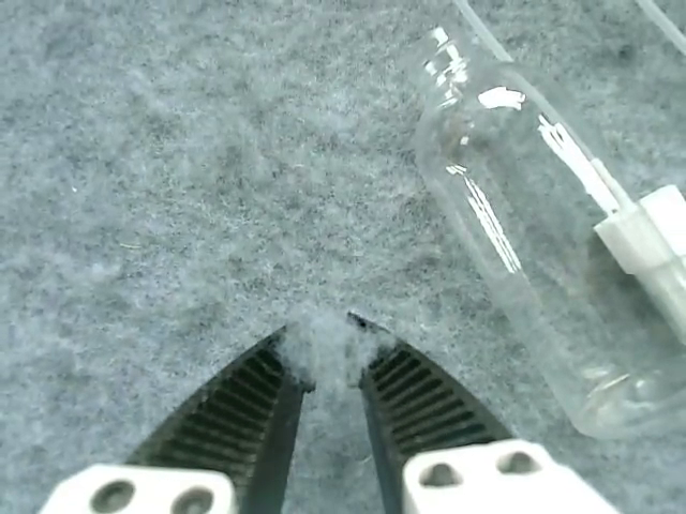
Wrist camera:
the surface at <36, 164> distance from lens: 0.155 meters
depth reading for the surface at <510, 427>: 0.140 meters
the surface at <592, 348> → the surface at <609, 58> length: 0.094 meters
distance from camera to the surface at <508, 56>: 0.159 meters
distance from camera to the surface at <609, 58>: 0.159 meters
